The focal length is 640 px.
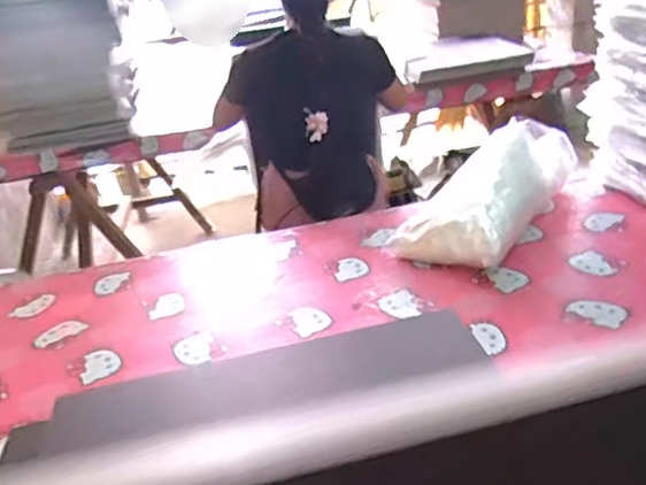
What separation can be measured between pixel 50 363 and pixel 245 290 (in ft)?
1.060

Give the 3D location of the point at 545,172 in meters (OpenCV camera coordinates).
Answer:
(0.394, -0.123, 1.136)

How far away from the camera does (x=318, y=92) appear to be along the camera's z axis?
63.09 inches

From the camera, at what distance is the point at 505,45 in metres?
2.045

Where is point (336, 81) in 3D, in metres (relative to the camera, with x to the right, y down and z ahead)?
(0.033, -0.404, 1.603)

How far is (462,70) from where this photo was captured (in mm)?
2008

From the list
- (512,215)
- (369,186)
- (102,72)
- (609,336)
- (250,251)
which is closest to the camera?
(609,336)

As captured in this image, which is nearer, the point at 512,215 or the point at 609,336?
the point at 609,336

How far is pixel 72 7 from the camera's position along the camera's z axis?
73.09 inches

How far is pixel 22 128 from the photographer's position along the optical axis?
2.038 m

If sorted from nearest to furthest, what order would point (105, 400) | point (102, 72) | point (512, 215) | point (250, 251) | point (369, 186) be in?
1. point (105, 400)
2. point (512, 215)
3. point (250, 251)
4. point (369, 186)
5. point (102, 72)

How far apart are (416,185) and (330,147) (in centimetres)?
94.2

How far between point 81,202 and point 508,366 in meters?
1.667

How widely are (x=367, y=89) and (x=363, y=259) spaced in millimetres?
680

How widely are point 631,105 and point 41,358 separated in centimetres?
106.2

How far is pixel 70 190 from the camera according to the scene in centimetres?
208.5

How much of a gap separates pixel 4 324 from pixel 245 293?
412 mm

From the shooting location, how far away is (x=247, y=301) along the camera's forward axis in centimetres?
105.9

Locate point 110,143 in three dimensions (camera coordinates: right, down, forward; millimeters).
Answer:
(-676, -317, 2045)

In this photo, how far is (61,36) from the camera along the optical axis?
190.8 centimetres

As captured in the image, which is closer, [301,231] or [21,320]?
[21,320]

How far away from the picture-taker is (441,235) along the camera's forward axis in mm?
1053
